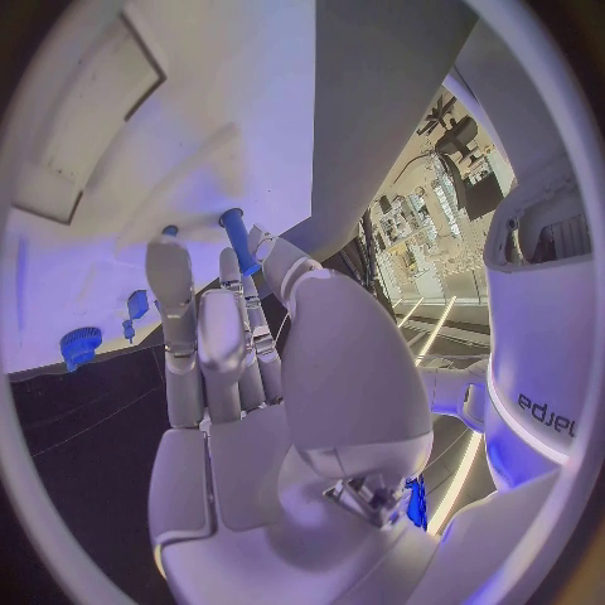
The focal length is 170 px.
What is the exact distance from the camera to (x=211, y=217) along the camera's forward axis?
118mm

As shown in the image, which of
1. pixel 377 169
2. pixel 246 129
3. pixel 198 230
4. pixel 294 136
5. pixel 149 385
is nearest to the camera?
pixel 246 129

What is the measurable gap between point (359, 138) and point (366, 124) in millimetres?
15

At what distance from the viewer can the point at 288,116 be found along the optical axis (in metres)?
0.080

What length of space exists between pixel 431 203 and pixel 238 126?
2827 millimetres

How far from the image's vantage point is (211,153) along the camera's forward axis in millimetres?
75

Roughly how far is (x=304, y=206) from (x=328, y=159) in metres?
0.064

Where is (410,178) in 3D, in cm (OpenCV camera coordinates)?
(151.7, -131.9, 172.3)

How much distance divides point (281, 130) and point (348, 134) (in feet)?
0.219

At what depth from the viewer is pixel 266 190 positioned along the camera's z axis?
0.134 metres

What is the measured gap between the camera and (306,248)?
363 mm

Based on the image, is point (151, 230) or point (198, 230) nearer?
point (151, 230)

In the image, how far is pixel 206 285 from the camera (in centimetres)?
22.8

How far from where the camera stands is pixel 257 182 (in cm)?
11.8

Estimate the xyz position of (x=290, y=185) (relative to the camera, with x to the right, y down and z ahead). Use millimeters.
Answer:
(-5, -88, 146)

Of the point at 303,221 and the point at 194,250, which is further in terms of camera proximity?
the point at 303,221

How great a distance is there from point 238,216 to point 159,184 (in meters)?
0.064

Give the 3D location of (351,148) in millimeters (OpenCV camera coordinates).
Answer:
(53, -119, 133)

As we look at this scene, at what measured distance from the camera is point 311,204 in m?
0.202

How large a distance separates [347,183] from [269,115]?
15.0 cm

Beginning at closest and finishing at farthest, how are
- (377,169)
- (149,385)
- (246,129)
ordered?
(246,129) < (377,169) < (149,385)

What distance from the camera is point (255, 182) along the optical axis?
11.7 cm

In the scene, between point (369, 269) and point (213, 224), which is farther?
point (369, 269)
